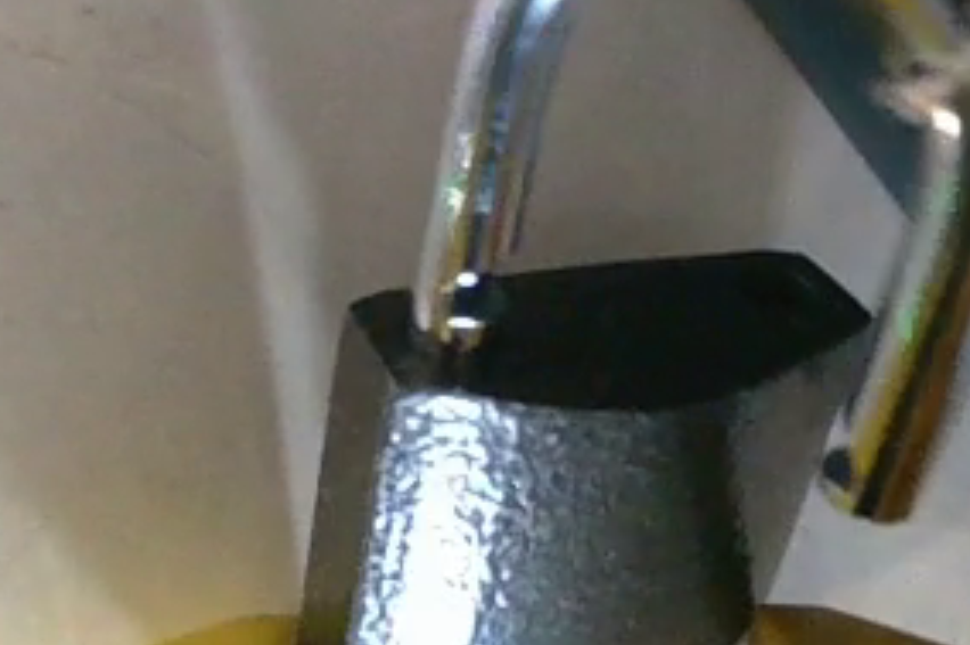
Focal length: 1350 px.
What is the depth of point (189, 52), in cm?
9.1
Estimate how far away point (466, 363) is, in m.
0.07
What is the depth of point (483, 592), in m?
0.07
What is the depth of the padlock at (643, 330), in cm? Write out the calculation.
Actual size ≈ 2.8 cm
Edge pixels: (424, 240), (925, 447)
Size in the image = √((925 − 424)² + (447 − 240)²) = 542 px
Distance = focal length × actual size / size in the image = 1350 × 2.8 / 542 = 7.0 cm
